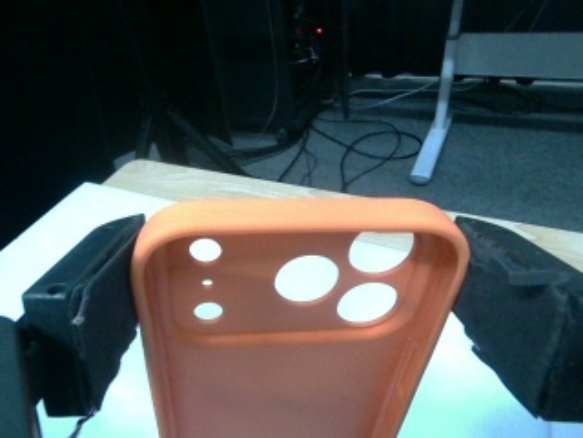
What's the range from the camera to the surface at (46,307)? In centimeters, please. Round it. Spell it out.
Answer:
six centimetres
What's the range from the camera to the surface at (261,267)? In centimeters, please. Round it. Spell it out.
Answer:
nine centimetres
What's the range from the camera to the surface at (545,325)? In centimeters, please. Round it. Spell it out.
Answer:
seven centimetres
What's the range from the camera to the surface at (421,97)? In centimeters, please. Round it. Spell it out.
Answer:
one hundred ninety-two centimetres
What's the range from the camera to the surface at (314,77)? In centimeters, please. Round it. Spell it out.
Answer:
one hundred seventy-nine centimetres
